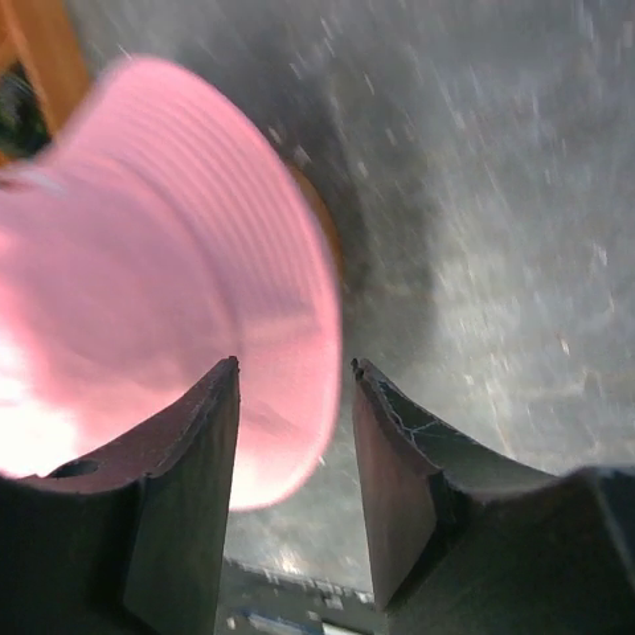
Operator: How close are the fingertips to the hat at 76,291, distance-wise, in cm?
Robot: 10.1
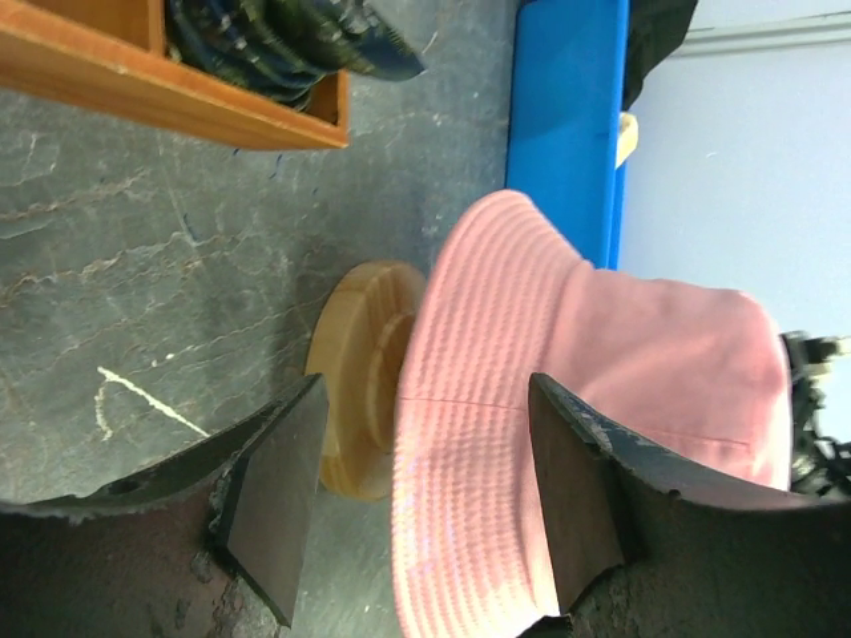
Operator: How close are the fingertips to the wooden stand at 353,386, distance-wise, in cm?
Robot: 14.0
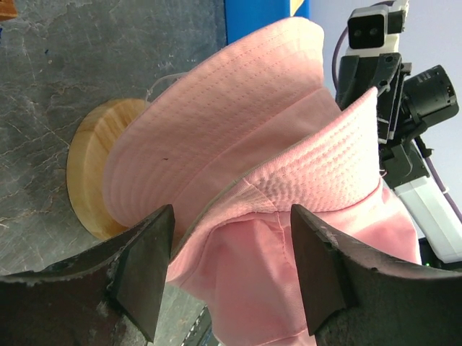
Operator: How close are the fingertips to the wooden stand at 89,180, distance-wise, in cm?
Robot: 15.0
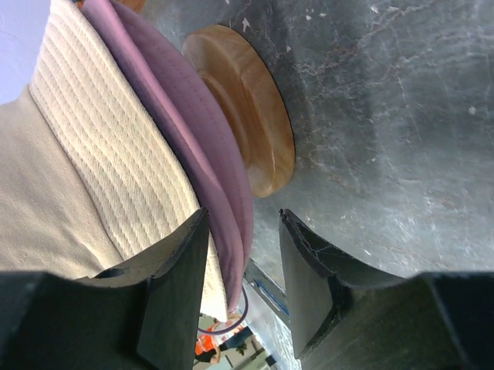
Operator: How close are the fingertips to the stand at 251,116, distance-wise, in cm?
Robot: 9.7
